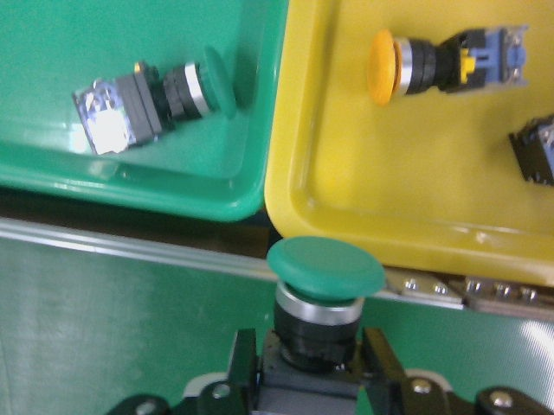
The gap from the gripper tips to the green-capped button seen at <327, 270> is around 4.7cm.
